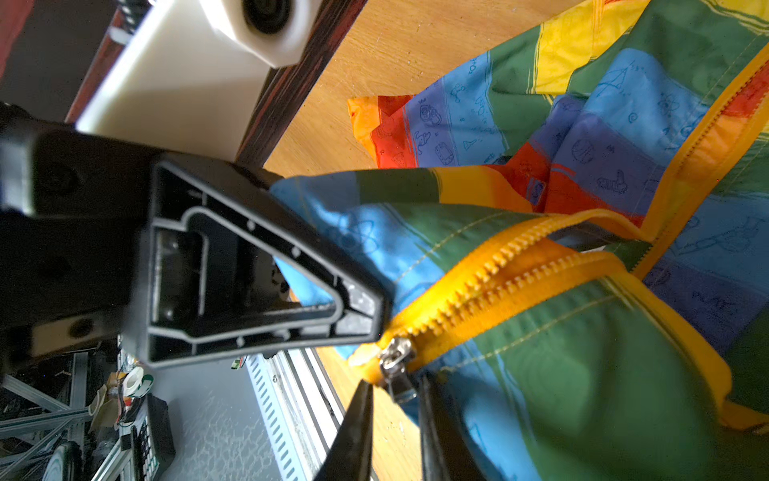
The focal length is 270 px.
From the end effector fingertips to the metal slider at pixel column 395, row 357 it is 2.1 centimetres.
